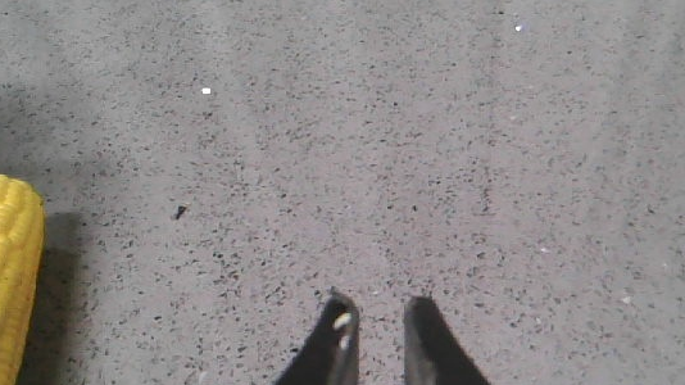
What's the horizontal offset of the yellow corn cob from the tool tip in this view? 14.8 centimetres left, roughly.
How far in front of the tool tip does the yellow corn cob sit along the tool axis, ignoring sideways offset? Around 13.3 centimetres to go.
